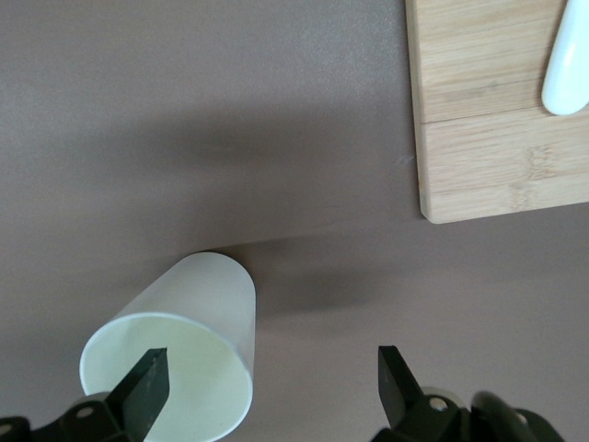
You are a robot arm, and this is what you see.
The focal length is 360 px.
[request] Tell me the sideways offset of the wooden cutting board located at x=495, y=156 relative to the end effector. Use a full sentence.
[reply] The left/right gap between the gripper fingers and the wooden cutting board located at x=495, y=156 measures 11.4 cm to the right.
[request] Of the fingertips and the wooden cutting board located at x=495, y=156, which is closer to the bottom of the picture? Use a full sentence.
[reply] The fingertips are nearer the bottom of the picture than the wooden cutting board located at x=495, y=156.
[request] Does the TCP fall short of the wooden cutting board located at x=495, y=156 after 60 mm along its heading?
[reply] No
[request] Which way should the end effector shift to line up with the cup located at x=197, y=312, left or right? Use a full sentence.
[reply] Measured against the claw, the cup located at x=197, y=312 lies left.
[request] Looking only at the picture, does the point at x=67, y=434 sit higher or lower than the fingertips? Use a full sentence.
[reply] In the picture, the point at x=67, y=434 appears lower than the fingertips.
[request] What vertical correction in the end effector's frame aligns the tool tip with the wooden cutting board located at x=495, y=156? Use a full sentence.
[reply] For the arm to point straight at the wooden cutting board located at x=495, y=156, its up/down shift in the gripper frame is 9.1 cm up.
